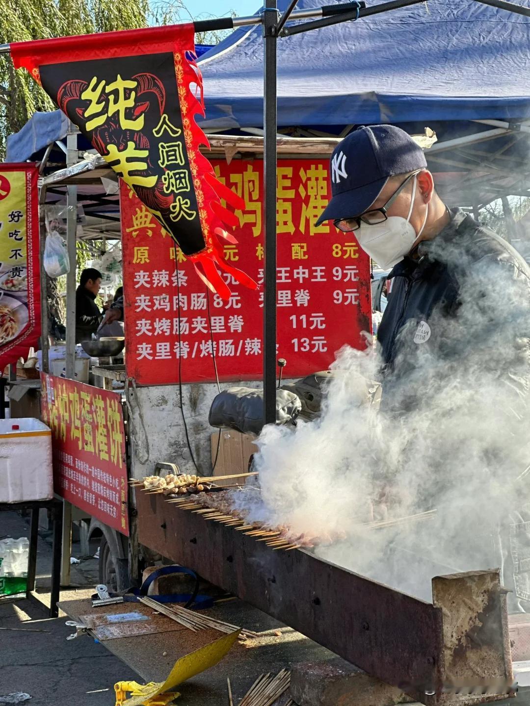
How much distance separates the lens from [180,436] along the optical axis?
5082 millimetres

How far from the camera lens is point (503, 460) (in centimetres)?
271

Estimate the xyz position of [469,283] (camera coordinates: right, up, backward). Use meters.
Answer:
(0.67, 0.23, -2.62)

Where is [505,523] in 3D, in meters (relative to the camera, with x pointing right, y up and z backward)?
(0.80, -0.57, -2.67)

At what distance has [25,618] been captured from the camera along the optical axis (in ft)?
18.2

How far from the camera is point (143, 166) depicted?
406 centimetres

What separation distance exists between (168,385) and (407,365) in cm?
249

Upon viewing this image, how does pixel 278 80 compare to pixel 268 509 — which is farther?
pixel 278 80

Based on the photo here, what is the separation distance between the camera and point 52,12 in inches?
482

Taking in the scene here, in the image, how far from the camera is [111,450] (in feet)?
16.3

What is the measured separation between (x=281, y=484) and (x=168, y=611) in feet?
4.38

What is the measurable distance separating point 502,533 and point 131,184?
8.25 ft

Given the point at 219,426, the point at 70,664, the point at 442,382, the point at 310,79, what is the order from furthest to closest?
1. the point at 310,79
2. the point at 70,664
3. the point at 219,426
4. the point at 442,382

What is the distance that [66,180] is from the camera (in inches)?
202

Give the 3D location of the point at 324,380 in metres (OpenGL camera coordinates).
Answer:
(0.24, -0.11, -3.21)

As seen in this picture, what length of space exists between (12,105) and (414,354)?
1099 centimetres

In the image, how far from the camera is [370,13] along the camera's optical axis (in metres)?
3.39

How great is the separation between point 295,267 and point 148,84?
1678 mm

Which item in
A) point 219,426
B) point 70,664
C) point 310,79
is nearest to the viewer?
point 219,426

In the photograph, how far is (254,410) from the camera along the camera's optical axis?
3.37 m

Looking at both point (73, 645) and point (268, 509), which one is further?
point (73, 645)

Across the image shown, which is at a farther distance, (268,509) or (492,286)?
(268,509)

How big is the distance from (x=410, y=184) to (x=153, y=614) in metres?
2.43
